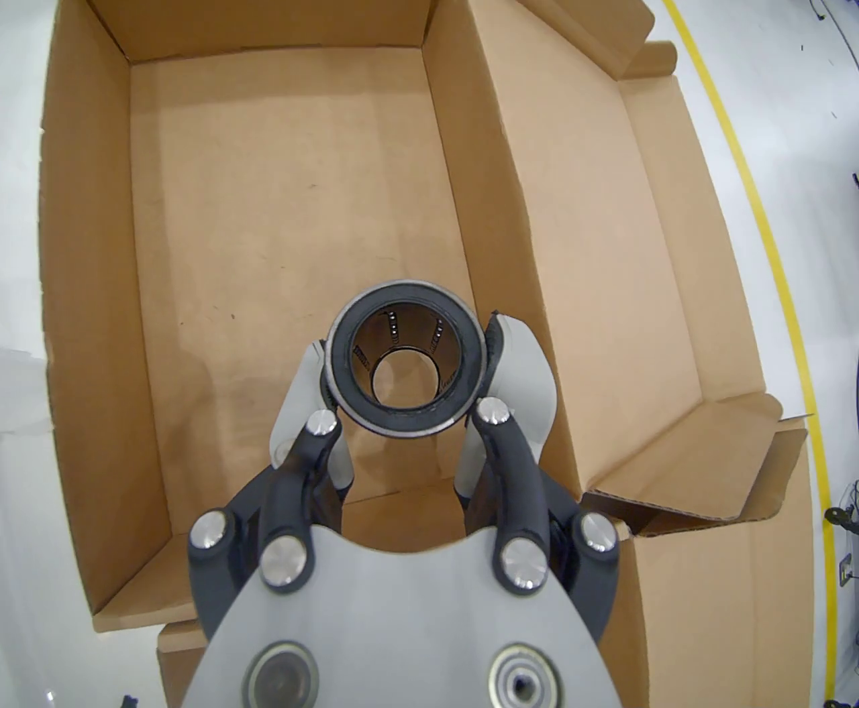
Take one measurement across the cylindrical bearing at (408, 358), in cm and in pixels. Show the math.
True size ≈ 5.4 cm
Edge pixels: (359, 424), (455, 296)
Apparent size = √((455 - 359)² + (424 - 296)²) = 160 px
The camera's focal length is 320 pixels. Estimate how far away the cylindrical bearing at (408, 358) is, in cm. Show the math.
Depth = focal length · true size / apparent size = 320 · 5.4 / 160 = 10.8 cm
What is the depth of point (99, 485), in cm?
12.8
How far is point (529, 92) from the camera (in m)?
0.18
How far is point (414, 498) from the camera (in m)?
0.18
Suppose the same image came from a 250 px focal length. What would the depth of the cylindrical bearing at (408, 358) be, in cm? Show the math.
Depth = focal length · true size / apparent size = 250 · 5.4 / 160 = 8.4 cm
